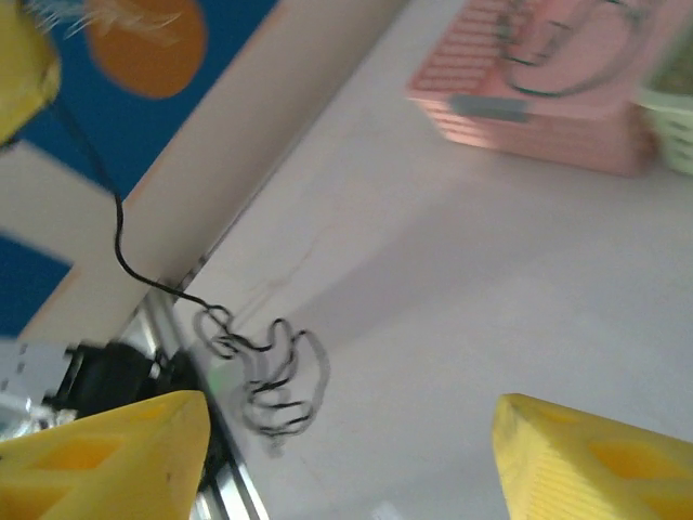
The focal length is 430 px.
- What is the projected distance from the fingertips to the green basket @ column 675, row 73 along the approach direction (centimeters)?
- 22.2 cm
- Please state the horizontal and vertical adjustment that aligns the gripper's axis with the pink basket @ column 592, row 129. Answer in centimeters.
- right: 16.4 cm and up: 2.3 cm
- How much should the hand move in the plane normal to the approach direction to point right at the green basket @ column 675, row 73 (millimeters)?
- right: 204 mm and up: 58 mm
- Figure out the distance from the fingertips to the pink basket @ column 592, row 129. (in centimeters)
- 28.0 cm
